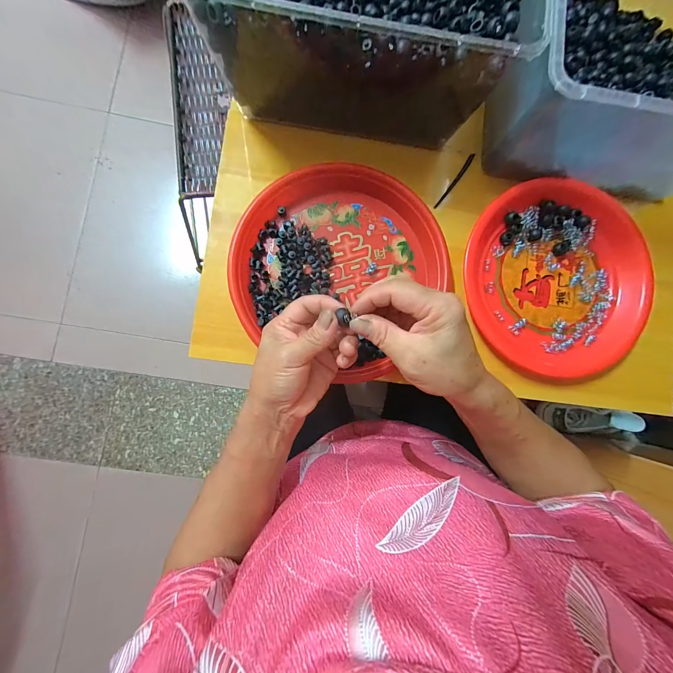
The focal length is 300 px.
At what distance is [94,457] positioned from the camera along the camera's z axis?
807mm

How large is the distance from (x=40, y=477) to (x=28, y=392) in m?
0.238

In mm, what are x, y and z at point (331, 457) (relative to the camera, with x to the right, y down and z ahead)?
(-5, 115, 288)

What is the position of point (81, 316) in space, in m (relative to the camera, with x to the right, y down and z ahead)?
(-0.707, -0.055, 0.837)

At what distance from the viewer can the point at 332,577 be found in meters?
0.193

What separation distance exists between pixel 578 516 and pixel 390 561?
0.563ft

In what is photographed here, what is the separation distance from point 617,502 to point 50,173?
1.738 m

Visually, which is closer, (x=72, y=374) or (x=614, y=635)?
(x=614, y=635)

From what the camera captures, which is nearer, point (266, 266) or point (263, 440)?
point (263, 440)

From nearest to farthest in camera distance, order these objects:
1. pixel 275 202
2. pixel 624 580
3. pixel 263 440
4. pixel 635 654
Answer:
pixel 635 654
pixel 624 580
pixel 263 440
pixel 275 202

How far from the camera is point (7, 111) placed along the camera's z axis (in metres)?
0.967

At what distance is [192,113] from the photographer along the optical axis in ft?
1.815

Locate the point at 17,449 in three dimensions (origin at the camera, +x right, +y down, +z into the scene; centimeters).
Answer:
(-83.6, 29.6, 79.2)

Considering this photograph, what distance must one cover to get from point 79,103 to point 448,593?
5.885ft

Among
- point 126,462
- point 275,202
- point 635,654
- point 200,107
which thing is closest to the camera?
point 635,654

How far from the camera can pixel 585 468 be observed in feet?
0.905

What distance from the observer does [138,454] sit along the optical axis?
813mm

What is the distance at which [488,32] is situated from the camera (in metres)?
0.256

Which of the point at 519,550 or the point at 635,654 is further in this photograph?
the point at 519,550

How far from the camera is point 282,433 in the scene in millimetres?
269

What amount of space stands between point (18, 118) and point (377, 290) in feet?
4.917

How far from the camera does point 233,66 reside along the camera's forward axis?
0.288m

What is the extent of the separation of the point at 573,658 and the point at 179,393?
2.870 ft
